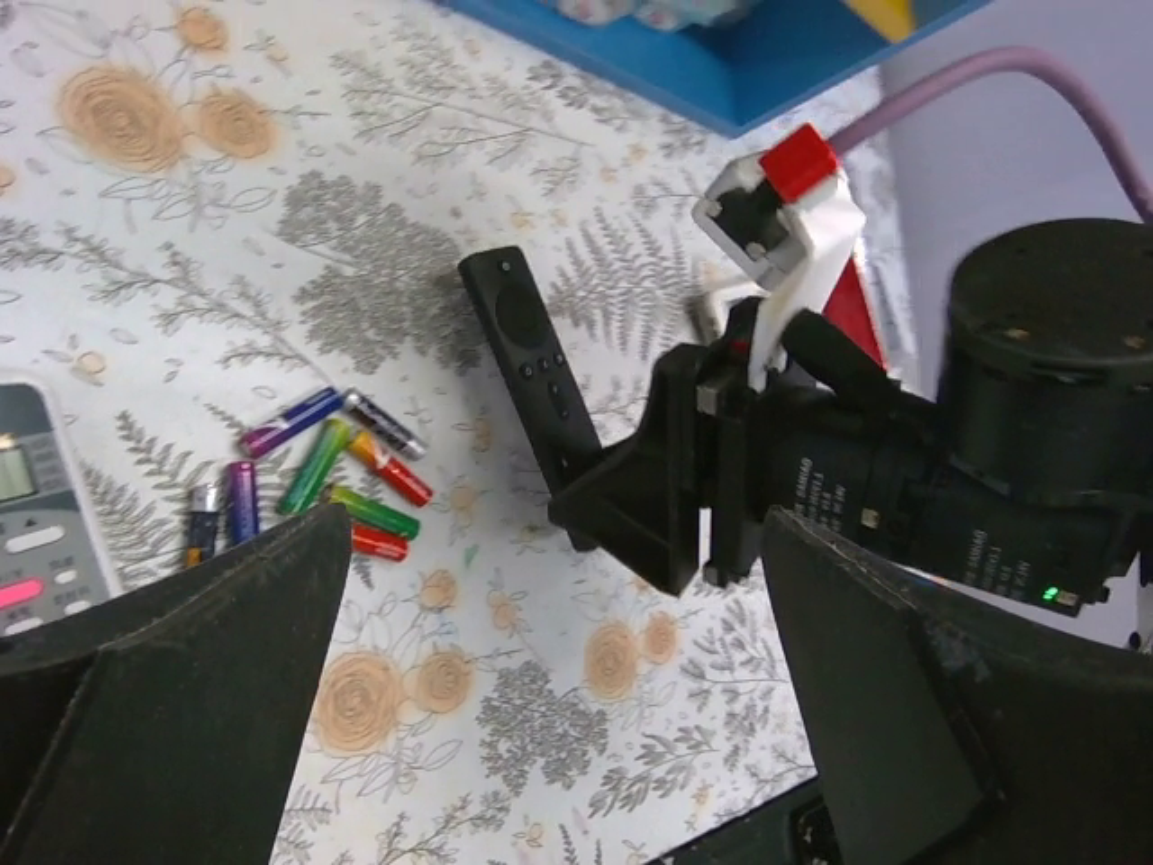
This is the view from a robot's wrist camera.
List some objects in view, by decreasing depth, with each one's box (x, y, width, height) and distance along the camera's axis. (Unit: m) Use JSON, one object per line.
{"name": "blue box", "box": [445, 0, 544, 137], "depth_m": 0.533}
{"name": "black remote control", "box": [458, 247, 142, 249], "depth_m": 0.326}
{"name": "red battery", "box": [348, 431, 86, 75], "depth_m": 0.292}
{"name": "green battery", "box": [324, 485, 96, 56], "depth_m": 0.287}
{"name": "red battery", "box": [351, 523, 58, 39], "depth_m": 0.287}
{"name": "green battery", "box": [277, 418, 74, 97], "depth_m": 0.284}
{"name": "purple battery", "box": [240, 387, 104, 73], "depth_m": 0.265}
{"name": "purple battery", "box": [227, 461, 32, 85], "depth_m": 0.256}
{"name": "gray calculator", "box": [0, 371, 123, 267], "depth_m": 0.209}

